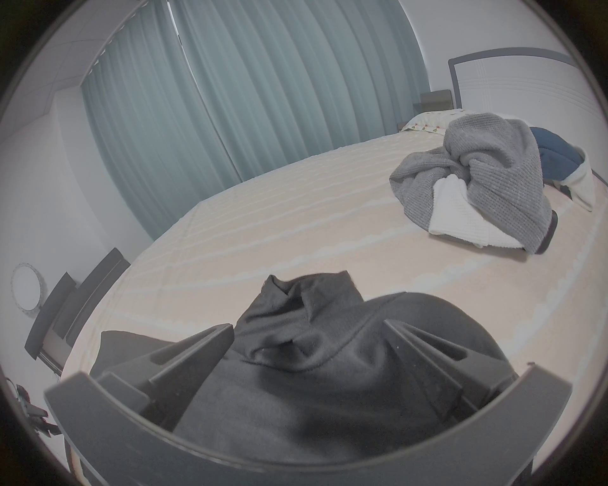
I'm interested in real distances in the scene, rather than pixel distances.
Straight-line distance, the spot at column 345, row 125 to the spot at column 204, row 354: 137.6 centimeters.
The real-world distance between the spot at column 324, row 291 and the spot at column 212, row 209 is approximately 72.5 centimeters.
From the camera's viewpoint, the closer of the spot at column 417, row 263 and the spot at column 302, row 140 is the spot at column 417, row 263.
